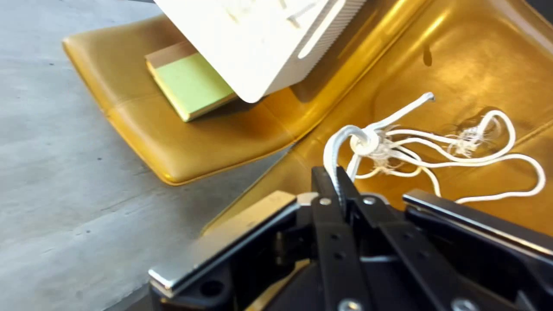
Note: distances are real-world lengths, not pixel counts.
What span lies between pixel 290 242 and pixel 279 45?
0.544m

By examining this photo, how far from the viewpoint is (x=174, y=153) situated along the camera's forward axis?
0.505 meters

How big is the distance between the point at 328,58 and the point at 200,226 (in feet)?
1.450

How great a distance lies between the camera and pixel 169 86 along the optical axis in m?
0.552

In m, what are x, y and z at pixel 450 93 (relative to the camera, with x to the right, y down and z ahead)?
(0.261, -0.094, 0.474)

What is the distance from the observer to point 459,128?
0.481 meters

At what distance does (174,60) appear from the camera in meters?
0.575

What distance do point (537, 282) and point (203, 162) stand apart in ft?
1.541

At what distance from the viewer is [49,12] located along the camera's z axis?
720 mm

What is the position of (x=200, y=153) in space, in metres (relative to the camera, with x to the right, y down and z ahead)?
(-0.125, -0.003, 0.525)

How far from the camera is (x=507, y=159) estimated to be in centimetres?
46.0

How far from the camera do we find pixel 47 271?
49.2cm

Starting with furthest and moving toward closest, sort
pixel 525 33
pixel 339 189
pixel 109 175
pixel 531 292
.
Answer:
pixel 109 175 → pixel 525 33 → pixel 339 189 → pixel 531 292

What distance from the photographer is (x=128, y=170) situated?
66.2cm

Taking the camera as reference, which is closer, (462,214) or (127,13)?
(462,214)

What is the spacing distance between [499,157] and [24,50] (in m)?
0.875

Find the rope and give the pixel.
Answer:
[332,150]

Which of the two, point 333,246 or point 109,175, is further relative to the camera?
point 109,175
